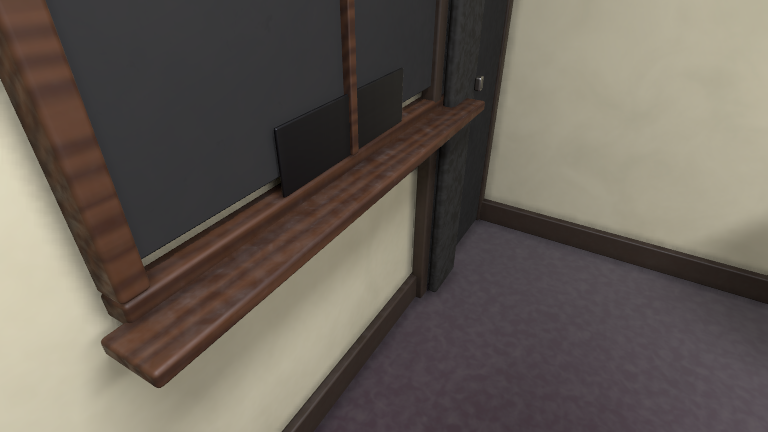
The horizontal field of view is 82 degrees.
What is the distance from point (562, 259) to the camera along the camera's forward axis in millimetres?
2531

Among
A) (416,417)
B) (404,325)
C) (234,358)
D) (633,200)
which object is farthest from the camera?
(633,200)

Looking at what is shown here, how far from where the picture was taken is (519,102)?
2.434 metres

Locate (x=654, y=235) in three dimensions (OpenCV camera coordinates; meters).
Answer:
(1.460, 0.105, 2.404)

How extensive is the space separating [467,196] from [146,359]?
200.6 cm

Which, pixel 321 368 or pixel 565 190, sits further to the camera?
pixel 565 190

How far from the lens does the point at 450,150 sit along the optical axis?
73.24 inches

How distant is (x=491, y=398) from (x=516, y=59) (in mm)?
1669

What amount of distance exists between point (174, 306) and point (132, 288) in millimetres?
84

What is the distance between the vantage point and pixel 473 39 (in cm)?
173.0

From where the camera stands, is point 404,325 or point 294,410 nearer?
point 294,410

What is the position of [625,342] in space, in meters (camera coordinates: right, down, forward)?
(1.099, 0.576, 2.026)

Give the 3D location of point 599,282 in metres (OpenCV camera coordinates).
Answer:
(1.146, 0.354, 2.368)

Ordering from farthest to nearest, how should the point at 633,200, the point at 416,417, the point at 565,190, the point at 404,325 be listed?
the point at 565,190
the point at 633,200
the point at 404,325
the point at 416,417

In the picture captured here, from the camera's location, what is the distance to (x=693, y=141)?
6.911 feet

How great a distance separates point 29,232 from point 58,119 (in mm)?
195

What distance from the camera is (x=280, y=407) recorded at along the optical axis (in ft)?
4.816

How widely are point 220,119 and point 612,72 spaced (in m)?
1.975

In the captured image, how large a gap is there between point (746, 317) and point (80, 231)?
2712mm

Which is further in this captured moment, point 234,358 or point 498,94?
point 498,94

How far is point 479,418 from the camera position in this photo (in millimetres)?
1708

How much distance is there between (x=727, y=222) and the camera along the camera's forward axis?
7.202 feet

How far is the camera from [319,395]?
1.629 meters
